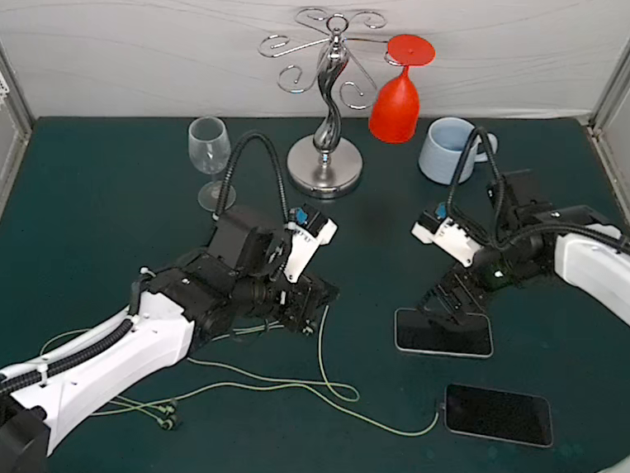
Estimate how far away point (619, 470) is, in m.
0.62
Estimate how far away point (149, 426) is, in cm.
85.2
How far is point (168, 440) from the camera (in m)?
0.85
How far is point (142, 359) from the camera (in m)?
0.54
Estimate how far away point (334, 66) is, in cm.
95.5
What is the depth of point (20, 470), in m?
0.41
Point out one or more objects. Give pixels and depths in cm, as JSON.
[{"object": "chrome glass holder stand", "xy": [329, 164], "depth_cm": 115.2}, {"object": "red plastic goblet", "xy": [394, 117], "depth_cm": 99.8}]
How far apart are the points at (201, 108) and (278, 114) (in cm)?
16.4
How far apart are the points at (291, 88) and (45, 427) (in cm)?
58.9
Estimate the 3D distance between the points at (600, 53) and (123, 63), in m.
0.91
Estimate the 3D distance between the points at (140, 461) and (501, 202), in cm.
60.6
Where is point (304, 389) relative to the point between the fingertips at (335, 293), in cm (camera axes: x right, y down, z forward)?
-4.1, 15.4, 6.9
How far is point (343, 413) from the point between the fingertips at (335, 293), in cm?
19.1
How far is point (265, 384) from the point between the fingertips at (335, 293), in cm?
19.2
